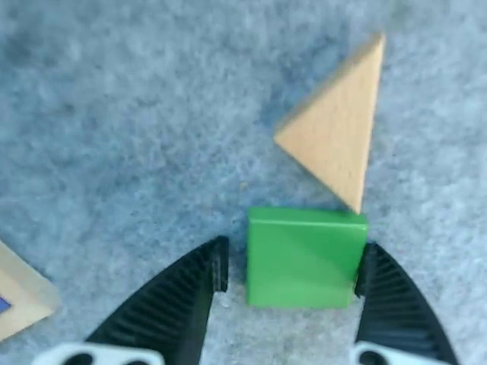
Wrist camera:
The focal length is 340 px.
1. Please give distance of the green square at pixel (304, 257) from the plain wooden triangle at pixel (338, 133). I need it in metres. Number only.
0.042
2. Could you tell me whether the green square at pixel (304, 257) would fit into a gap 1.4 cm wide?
no
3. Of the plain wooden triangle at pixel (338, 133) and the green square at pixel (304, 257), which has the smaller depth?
plain wooden triangle
